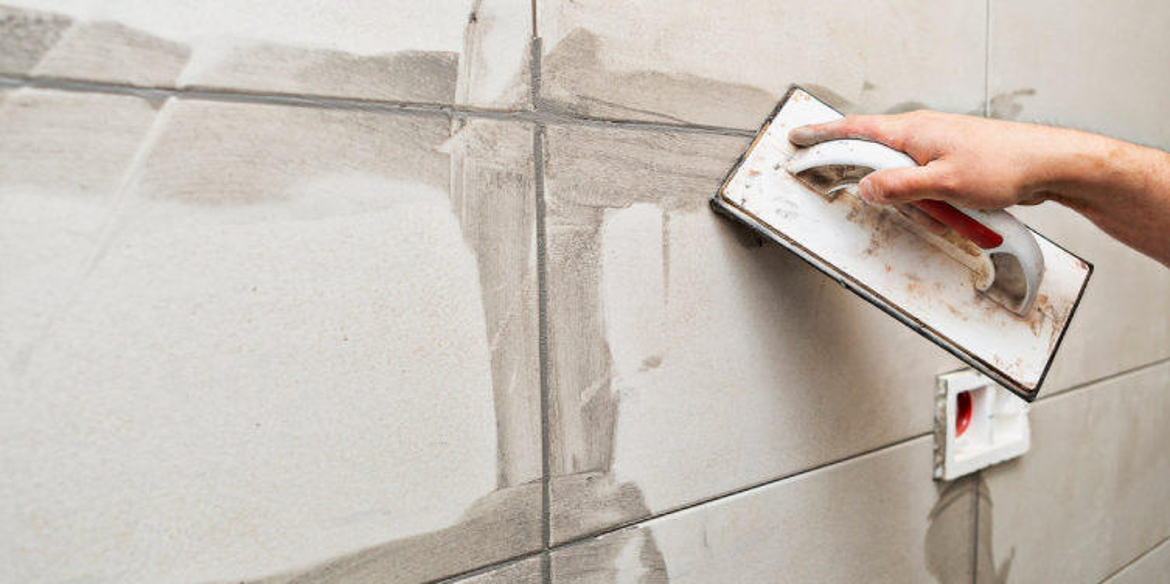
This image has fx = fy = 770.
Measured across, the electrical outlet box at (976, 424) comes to 0.080 meters.
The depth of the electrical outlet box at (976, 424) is 0.609 meters.
